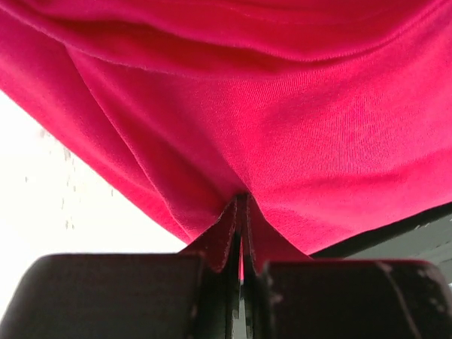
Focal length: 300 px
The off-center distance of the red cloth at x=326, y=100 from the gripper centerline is 1.3 in right.
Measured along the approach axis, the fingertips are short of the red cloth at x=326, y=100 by 0.3 in.
